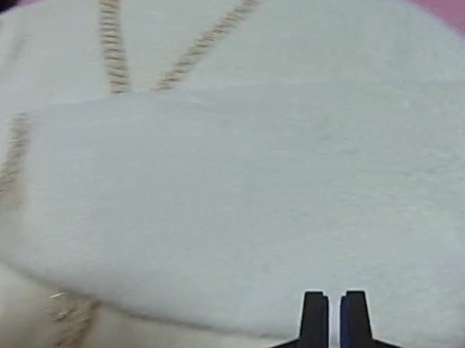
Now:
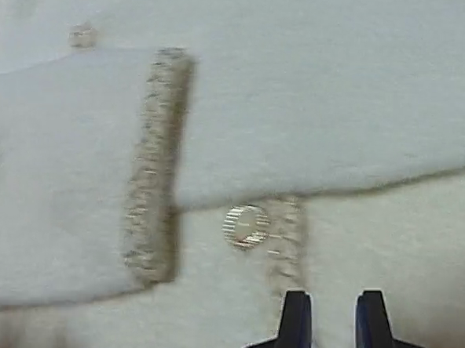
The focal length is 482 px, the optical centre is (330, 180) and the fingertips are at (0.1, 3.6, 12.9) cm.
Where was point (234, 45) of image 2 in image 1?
[98, 174]
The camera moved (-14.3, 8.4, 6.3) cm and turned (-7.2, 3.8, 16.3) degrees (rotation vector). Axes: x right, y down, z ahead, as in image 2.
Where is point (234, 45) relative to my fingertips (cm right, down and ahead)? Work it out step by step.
Match in image 1: (98, 174)
Lens distortion: too large to triangulate
Depth by eye ≈ 26.2 cm
Right of the camera ≈ -5.4 cm
Down from the camera ≈ -7.7 cm
Offset = (right, down, depth) - fingertips = (-5.4, -7.7, 26.2) - (0.1, 3.6, 12.9) = (-5.5, -11.3, 13.3) cm
Between the fingers? no
